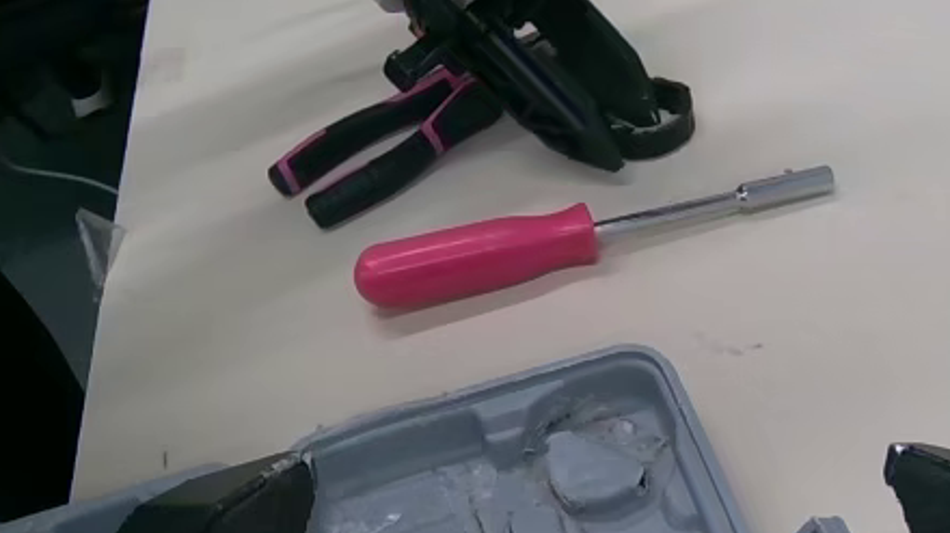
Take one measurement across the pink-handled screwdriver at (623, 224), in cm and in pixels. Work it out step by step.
Actual size ~ 17.8 cm
Endpoints: (358, 285), (831, 177)
Size in pixels = sqrt((831 - 358)**2 + (285 - 177)**2) = 485 px
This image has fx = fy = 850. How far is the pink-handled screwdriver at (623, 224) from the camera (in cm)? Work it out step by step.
Distance from the camera = focal length * actual size / size in pixels = 850 * 17.8 / 485 = 31.2 cm
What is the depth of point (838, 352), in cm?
27.0
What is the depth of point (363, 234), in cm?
35.5
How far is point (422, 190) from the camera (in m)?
0.367
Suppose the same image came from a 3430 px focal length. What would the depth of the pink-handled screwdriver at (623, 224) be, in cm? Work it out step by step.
Distance from the camera = focal length * actual size / size in pixels = 3430 * 17.8 / 485 = 125.9 cm
